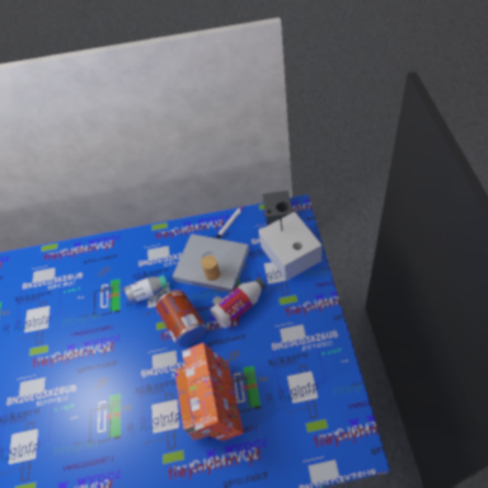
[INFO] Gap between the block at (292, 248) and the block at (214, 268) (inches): 1.3
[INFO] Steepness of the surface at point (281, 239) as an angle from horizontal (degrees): 0
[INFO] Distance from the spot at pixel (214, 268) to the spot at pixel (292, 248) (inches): 7.4
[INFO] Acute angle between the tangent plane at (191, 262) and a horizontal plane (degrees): 0
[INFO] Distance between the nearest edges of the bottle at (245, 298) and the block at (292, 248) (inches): 2.1
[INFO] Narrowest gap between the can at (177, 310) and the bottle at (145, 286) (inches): 1.8
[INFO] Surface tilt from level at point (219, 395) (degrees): 75
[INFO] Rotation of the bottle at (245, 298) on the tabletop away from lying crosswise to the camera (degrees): 40
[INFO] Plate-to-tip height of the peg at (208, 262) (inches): 2.2
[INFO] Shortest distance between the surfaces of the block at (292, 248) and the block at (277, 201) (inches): 0.8
